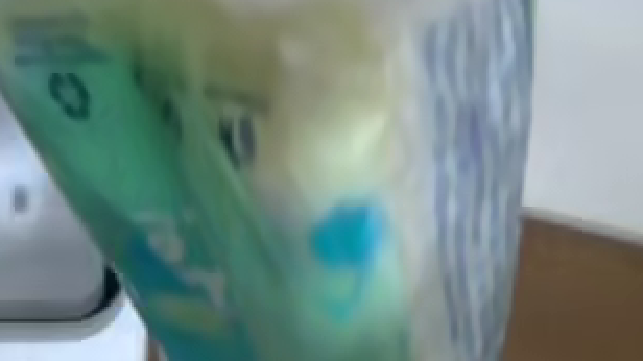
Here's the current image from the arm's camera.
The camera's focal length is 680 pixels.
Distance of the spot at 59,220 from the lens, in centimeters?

22 centimeters

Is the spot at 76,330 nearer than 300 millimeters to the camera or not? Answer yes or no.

Yes

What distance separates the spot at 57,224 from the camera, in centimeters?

22 centimeters

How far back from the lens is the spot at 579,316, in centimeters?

35 centimeters

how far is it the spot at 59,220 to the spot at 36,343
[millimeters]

38 millimeters

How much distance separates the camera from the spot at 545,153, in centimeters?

32 centimeters

